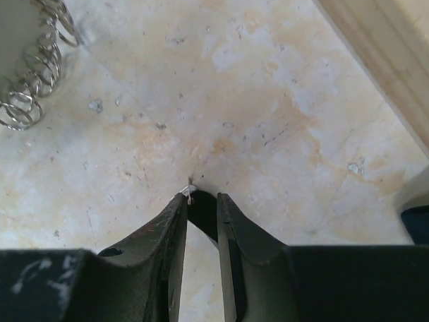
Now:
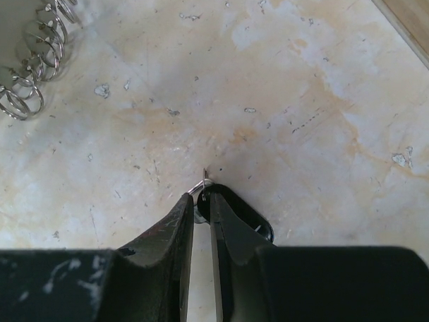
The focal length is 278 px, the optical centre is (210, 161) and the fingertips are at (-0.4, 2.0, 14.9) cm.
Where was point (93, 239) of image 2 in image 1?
[90, 237]
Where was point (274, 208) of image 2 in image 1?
[249, 209]
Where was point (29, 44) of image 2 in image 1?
[29, 64]
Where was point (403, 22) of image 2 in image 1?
[359, 52]
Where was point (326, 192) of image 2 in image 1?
[292, 195]
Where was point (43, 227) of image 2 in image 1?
[44, 227]
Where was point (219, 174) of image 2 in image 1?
[201, 180]
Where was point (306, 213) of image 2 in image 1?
[275, 213]
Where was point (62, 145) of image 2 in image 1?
[59, 154]
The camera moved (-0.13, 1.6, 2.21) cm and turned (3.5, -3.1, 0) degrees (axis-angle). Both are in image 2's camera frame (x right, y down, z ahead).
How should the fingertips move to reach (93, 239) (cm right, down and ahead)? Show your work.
Same point in image 1: (90, 237)
Lens distortion: small
With the camera's turn undone = (90, 237) rotated by (-3.5, 3.1, 0) degrees = (105, 254)
Shift in y = 254 - 239 = 15 px
Pixels from centre = 254 - 161 = 93 px
Depth = (focal length * move down - pixels from centre * move ahead) / shift = (278 * 1.6 - 93 * 2.21) / 15 = (444.8 - 205.53) / 15 = 239.27 / 15 = 16.0 cm
Right of the camera = (x - centre x) * depth / focal length = (93 - 210) * 16.0 / 278 = -6.7 cm
Down from the camera = (y - centre y) * depth / focal length = (239 - 161) * 16.0 / 278 = 4.5 cm
From the fingertips = (right, down, depth) - fingertips = (-6.7, 4.5, 16.0) - (-0.4, 2.0, 14.9) = (-6.3, 2.5, 1.1) cm
Between the fingers? no
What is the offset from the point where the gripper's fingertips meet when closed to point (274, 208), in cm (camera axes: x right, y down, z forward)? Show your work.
Same point in image 1: (249, 209)
Lens distortion: small
With the camera's turn undone = (249, 209) rotated by (-3.5, 3.1, 0) degrees = (265, 227)
Shift in y = 227 - 208 = 19 px
Pixels from centre = 227 - 161 = 66 px
Depth = (focal length * move down - pixels from centre * move ahead) / shift = (278 * 1.6 - 66 * 2.21) / 19 = (444.8 - 145.86) / 19 = 298.94 / 19 = 15.7 cm
Right of the camera = (x - centre x) * depth / focal length = (274 - 210) * 15.7 / 278 = 3.6 cm
Down from the camera = (y - centre y) * depth / focal length = (208 - 161) * 15.7 / 278 = 2.7 cm
From the fingertips = (right, down, depth) - fingertips = (3.6, 2.7, 15.7) - (-0.4, 2.0, 14.9) = (4.0, 0.7, 0.8) cm
Between the fingers? maybe
